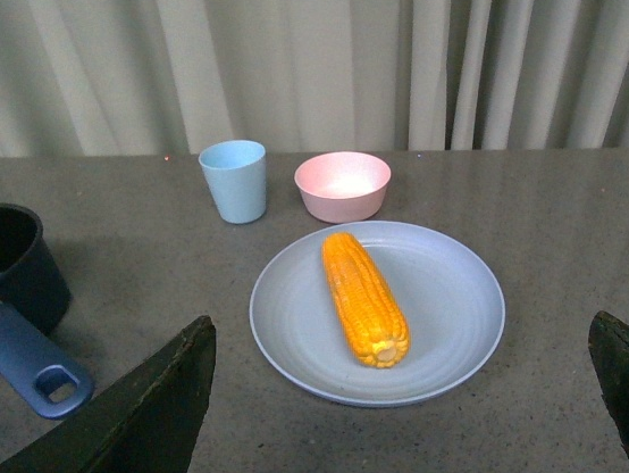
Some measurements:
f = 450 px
Determine the physical width of the corn at (363, 298). I need it in cm. Leave out the unit.
4.8
